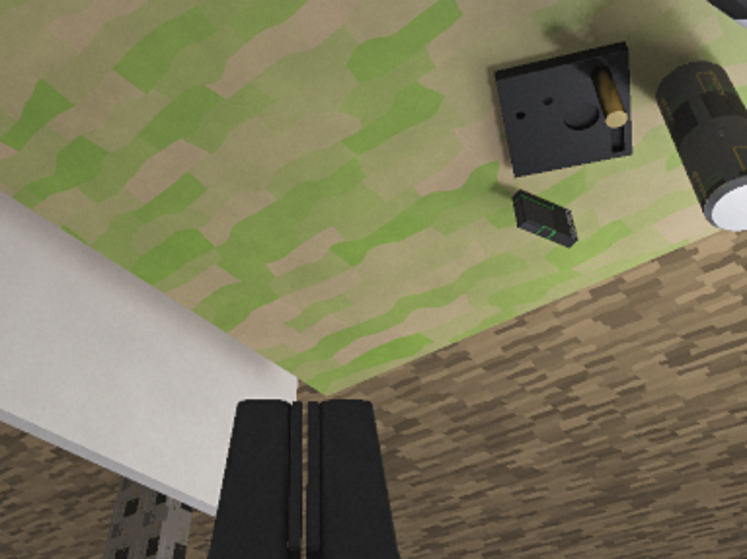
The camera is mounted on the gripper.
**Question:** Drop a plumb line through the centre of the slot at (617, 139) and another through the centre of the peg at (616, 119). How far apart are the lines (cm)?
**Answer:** 7

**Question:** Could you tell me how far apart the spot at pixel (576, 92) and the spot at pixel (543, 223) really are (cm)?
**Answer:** 13

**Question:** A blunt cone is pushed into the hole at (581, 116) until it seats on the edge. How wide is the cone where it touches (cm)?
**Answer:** 3

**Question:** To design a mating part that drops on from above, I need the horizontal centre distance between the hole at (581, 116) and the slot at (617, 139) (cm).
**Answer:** 4

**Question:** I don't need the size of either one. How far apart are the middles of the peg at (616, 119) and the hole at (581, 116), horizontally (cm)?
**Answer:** 4

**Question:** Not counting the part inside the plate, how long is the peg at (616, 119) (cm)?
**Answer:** 5

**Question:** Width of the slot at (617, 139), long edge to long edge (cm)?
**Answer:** 1

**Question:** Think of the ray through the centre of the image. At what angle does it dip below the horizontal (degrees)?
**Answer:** 39

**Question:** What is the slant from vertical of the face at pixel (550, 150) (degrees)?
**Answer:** 90

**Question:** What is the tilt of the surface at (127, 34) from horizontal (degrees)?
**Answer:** 0

